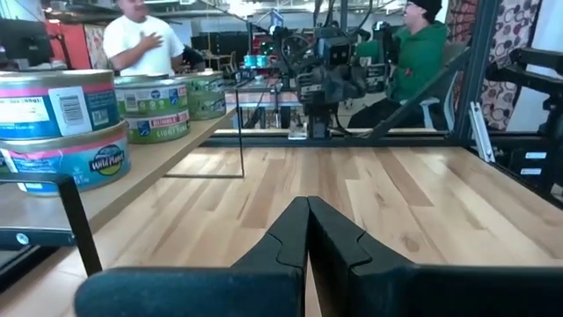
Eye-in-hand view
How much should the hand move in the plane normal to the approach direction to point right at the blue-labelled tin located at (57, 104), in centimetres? Aligning the claw with the blue-labelled tin located at (57, 104) in the gripper's frame takes 16.1 cm to the left and 2.7 cm up.
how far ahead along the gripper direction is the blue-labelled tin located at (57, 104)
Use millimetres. Counting only the direction the gripper points, the blue-labelled tin located at (57, 104) is ahead of the jaw tips by 93 mm.
